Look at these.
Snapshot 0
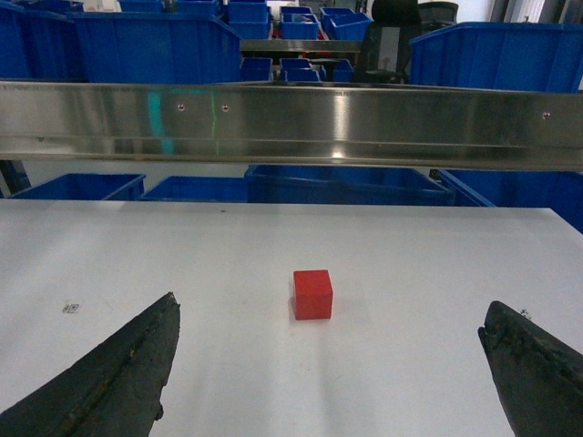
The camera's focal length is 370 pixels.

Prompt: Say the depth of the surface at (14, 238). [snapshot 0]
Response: 48.3 centimeters

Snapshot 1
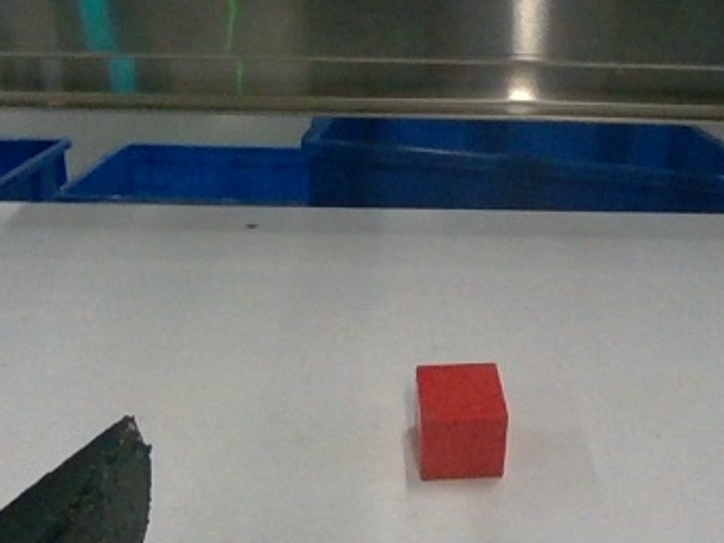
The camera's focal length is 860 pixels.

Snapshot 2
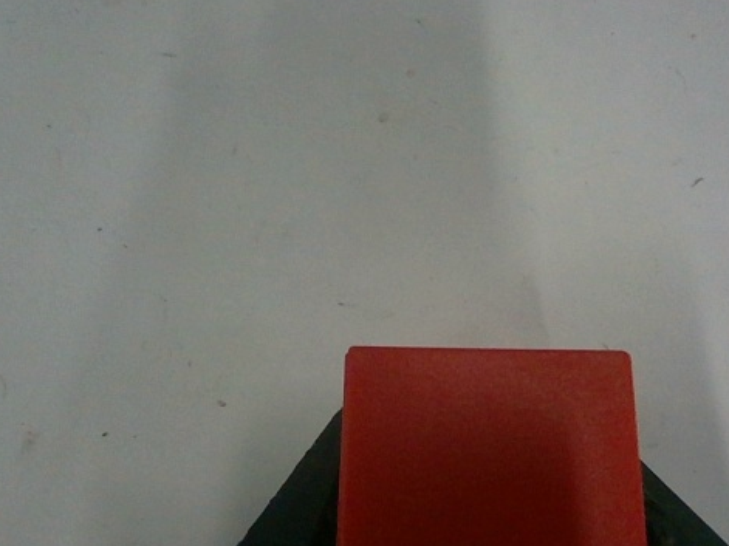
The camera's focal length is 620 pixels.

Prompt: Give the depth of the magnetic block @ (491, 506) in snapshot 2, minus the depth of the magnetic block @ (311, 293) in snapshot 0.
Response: -27.9 centimeters

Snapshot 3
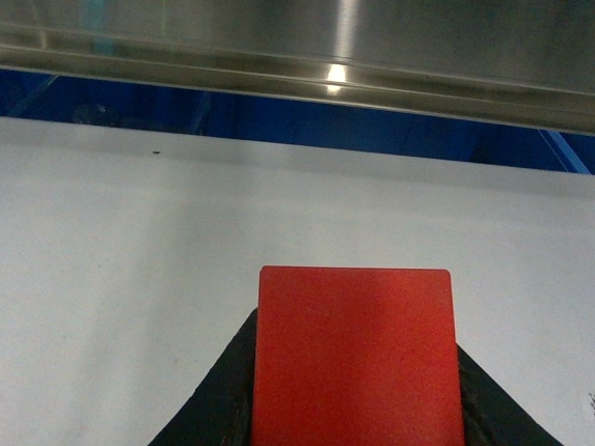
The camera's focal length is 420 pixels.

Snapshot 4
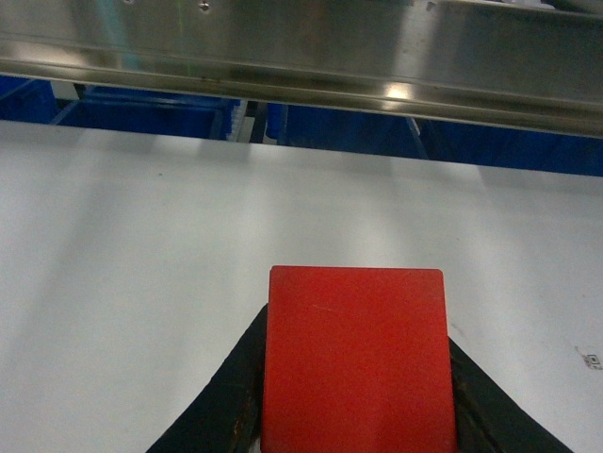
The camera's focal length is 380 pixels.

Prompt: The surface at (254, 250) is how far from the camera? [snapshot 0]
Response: 46.5 centimeters

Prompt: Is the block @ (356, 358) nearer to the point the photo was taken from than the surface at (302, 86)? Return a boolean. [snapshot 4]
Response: true

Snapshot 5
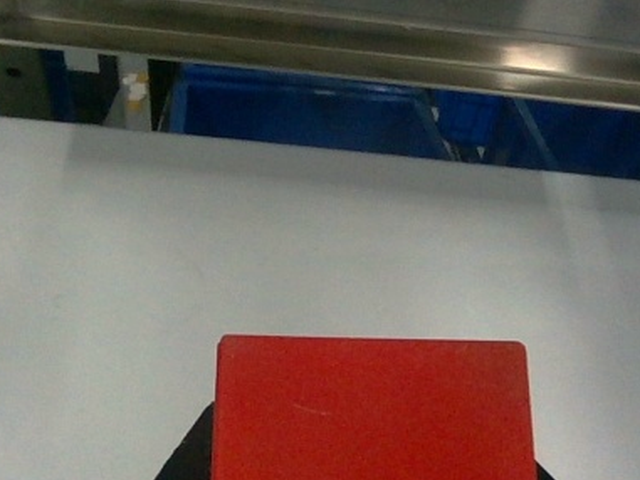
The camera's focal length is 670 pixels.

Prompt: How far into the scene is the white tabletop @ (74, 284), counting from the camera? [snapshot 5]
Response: 35.6 centimeters

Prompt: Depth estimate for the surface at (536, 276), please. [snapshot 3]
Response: 35.0 centimeters

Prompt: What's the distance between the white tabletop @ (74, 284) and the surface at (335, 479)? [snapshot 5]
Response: 31.5 centimeters

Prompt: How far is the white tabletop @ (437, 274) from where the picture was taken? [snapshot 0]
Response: 43.5 centimeters

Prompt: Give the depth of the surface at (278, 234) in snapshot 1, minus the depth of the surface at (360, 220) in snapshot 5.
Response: 13.5 centimeters

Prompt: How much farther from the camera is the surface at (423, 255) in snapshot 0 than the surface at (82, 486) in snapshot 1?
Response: 38.0 centimeters

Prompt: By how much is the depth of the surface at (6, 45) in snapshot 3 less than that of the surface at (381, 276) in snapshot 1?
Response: 20.1 centimeters

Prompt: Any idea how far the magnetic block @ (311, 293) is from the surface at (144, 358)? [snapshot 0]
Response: 27.6 centimeters

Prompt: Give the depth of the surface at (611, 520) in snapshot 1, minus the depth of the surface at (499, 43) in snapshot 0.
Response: -55.0 centimeters

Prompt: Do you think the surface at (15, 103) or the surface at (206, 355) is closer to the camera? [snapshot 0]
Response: the surface at (206, 355)

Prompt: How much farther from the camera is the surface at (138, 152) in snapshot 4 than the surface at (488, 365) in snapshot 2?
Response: 33.8 centimeters

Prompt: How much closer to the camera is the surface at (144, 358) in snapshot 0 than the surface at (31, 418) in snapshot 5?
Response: 22.5 centimeters

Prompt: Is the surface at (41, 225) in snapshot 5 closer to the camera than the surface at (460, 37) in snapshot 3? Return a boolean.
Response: false

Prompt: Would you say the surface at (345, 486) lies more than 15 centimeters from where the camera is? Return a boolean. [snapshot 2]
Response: false

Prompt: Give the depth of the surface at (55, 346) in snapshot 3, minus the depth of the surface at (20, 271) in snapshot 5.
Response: -8.9 centimeters

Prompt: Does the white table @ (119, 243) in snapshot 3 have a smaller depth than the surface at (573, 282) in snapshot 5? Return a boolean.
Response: true

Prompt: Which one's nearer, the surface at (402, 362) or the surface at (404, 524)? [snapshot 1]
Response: the surface at (404, 524)

